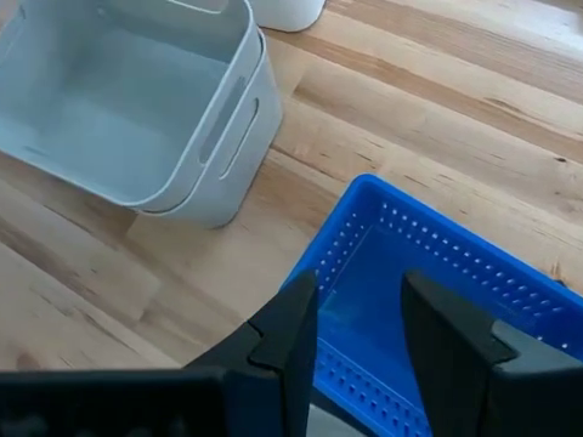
<question>to reach the blue basket @ (385, 236) do the jaws go right?
[A] No [B] Yes</question>
<answer>B</answer>
<question>Lateral offset direction of the white basket @ (111, 80) relative to the TCP: left or right?
[A] right [B] left</question>
<answer>B</answer>
<question>For the gripper to line up with the white basket @ (111, 80), what vertical move in the gripper's frame is needed?
[A] up: 2.0 inches [B] down: 2.0 inches</question>
<answer>A</answer>
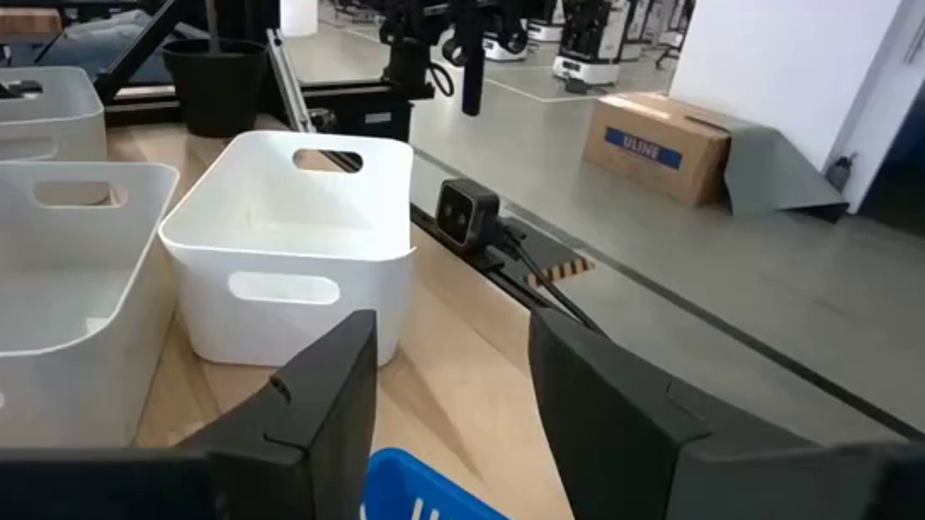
<question>to reach the white basket @ (283, 235) do the jaws go right?
[A] No [B] Yes</question>
<answer>A</answer>
<question>For the gripper to line up with the blue basket @ (415, 507), what vertical move in the gripper's frame is needed?
[A] down: 4.4 inches [B] up: 4.4 inches</question>
<answer>A</answer>
